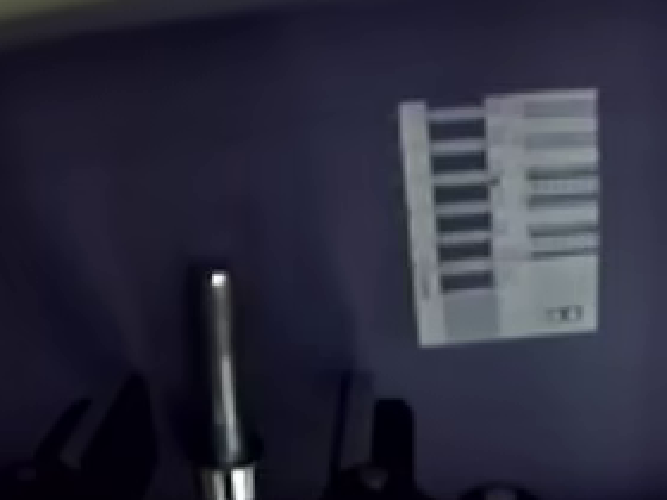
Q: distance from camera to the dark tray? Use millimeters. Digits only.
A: 162
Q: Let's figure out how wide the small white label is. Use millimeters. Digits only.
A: 36
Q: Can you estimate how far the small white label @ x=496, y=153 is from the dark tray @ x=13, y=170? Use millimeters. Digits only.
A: 92
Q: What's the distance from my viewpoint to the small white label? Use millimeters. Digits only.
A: 163
